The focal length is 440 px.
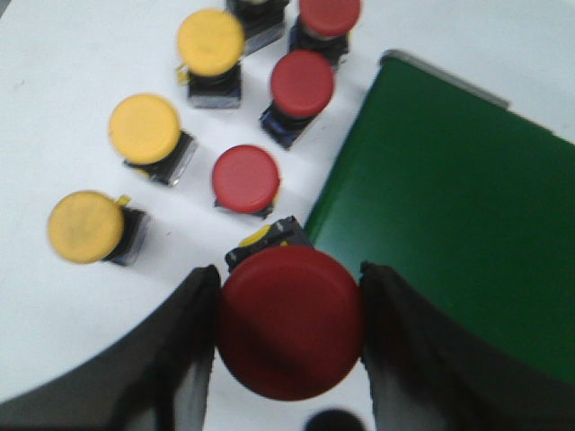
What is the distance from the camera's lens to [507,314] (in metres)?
0.25

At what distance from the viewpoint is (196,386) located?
3.87 inches

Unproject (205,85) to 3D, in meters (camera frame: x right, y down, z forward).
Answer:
(-0.054, -0.071, 0.287)

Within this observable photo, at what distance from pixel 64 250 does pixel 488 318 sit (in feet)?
0.76

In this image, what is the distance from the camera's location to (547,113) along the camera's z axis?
343 millimetres

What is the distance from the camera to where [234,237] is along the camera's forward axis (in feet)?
1.02

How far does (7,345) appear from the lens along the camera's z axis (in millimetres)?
289

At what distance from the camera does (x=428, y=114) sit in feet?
0.85

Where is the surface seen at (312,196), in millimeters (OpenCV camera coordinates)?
(17, 0, 319)

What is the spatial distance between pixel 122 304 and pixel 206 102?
14.9cm

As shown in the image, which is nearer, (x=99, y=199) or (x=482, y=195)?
(x=99, y=199)

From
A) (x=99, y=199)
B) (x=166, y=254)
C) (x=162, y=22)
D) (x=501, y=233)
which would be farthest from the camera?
(x=162, y=22)

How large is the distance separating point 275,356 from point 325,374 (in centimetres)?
1.3

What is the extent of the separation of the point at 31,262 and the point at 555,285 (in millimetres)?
328

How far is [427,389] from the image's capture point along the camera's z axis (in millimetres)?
78

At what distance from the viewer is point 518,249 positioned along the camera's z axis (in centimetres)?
25.5

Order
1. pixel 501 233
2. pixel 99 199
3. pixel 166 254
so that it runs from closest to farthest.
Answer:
pixel 99 199 → pixel 501 233 → pixel 166 254

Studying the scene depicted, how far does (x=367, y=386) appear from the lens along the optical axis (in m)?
0.31

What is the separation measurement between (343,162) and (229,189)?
68 millimetres

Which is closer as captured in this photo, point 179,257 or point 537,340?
point 537,340

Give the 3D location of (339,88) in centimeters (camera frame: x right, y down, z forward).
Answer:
(3.8, -8.1, 33.1)

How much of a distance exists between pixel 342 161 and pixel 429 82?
0.232 feet

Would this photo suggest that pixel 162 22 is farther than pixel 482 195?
Yes
